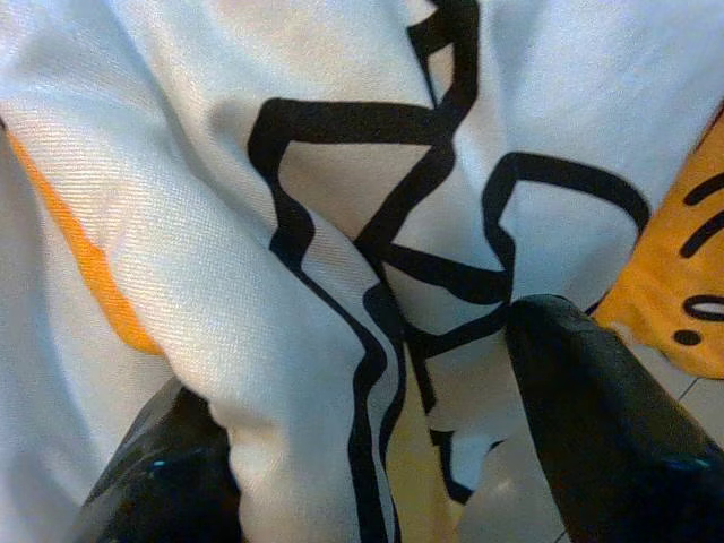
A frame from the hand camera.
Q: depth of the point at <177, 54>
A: About 6.8 cm.
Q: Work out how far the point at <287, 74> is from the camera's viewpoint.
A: About 7.1 cm.
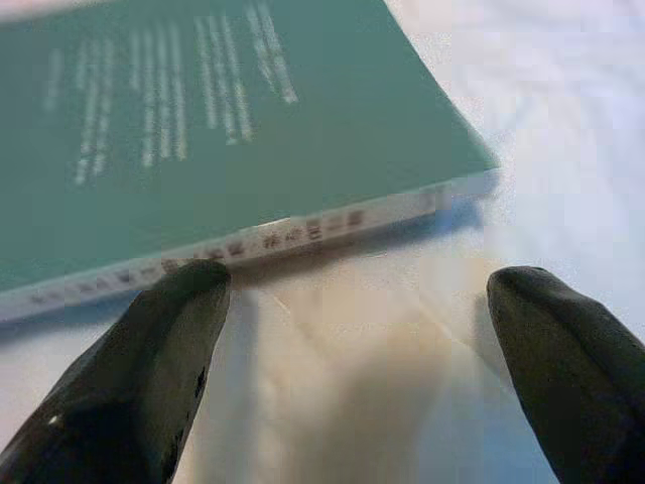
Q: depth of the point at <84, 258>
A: About 10.5 cm.
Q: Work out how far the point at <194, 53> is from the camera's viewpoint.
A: About 14.9 cm.
